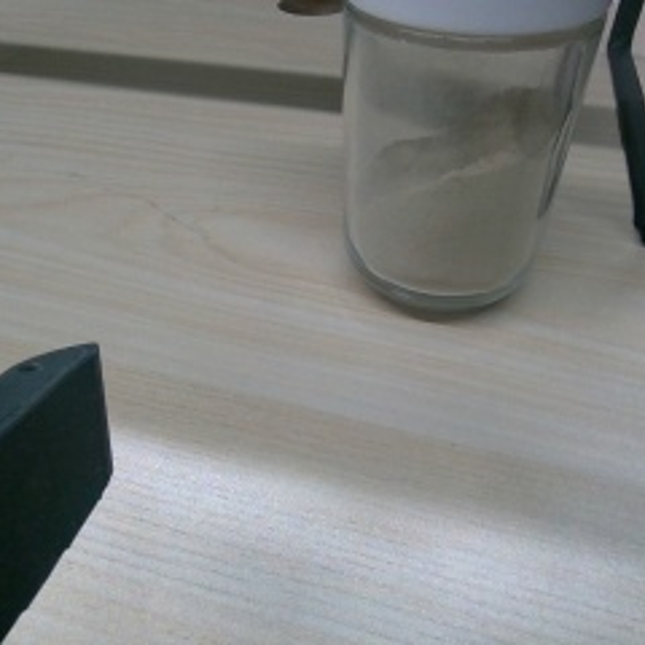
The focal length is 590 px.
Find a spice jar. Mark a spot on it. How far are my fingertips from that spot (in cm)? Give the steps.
Where the fingertips would meet: pixel (378, 356), depth ≈ 11.2 cm
Spice jar: pixel (466, 68), depth ≈ 18.3 cm
Forward = object depth − fingertip depth = 18.3 − 11.2 = 7.1 cm
Right of the fingertips ≈ 3.3 cm
Down from the fingertips ≈ -8.6 cm
Distance = √(forward² + right² + down²) = √(7.1² + 3.3² + (-8.6)²) = 11.6 cm
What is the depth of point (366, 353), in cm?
23.3
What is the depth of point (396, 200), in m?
0.219
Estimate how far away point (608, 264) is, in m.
0.275
